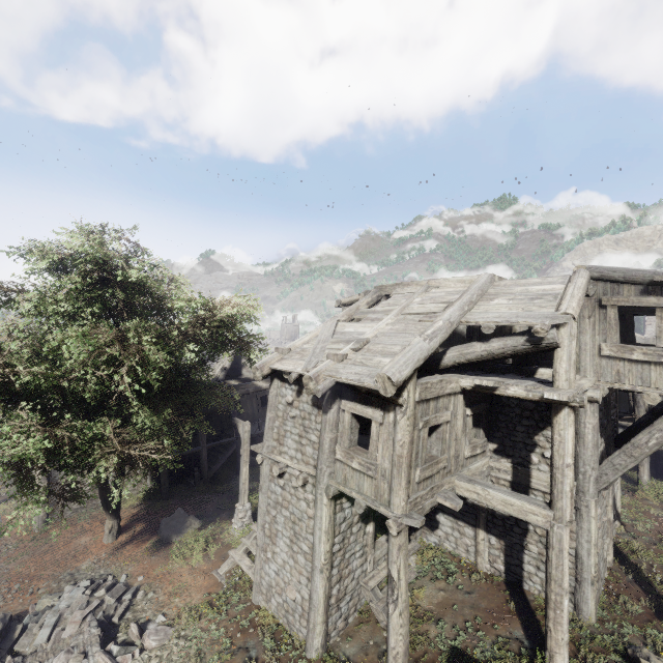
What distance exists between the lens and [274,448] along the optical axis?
10.5 meters

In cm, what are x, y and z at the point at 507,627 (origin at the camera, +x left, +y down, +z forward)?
(-459, 773, 866)

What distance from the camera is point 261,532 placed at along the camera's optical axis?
10.5 metres

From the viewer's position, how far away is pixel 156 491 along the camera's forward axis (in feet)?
62.3

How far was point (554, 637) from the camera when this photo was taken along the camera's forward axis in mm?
7145

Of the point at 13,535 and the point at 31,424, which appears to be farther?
the point at 13,535

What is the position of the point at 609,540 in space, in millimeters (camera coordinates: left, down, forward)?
(-8482, 6366, 10109)

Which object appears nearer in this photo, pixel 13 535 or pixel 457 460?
pixel 457 460

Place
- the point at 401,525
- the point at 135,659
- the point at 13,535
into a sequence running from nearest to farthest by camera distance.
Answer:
the point at 401,525
the point at 135,659
the point at 13,535

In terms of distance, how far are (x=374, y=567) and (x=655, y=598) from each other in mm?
7671

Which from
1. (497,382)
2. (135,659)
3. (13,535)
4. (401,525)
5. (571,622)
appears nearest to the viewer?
(401,525)

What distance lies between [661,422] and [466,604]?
705 cm

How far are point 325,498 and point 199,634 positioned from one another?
5908mm

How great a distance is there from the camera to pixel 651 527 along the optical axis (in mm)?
11977

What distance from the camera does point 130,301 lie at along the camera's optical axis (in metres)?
12.3

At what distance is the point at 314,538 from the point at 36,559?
14067mm

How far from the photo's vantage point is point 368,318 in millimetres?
11328

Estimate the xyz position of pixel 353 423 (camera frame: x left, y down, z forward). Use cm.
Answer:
(-58, 239, 864)

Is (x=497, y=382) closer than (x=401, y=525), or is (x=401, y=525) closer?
(x=401, y=525)

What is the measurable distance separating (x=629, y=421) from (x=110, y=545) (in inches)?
996

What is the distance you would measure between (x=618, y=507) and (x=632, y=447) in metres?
5.97

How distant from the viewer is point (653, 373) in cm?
801

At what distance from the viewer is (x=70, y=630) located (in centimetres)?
1019
